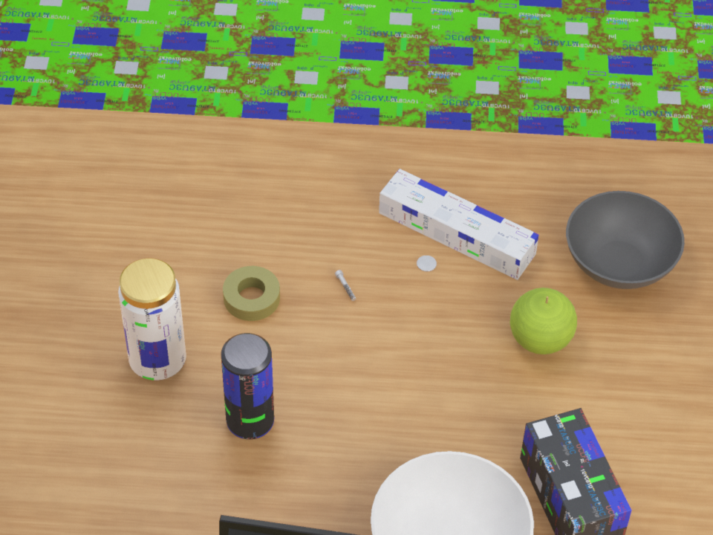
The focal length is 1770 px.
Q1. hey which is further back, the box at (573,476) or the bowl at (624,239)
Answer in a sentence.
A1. Of the pair the box at (573,476) and the bowl at (624,239), the one farther out is the bowl.

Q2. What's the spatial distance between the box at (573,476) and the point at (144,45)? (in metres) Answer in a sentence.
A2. Measured point to point, the box at (573,476) and the point at (144,45) are 1.58 m apart.

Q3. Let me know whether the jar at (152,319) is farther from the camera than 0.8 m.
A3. yes

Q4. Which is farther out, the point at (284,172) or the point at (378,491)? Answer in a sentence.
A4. Seen from the camera, of the point at (284,172) and the point at (378,491) the further one is the point at (284,172).

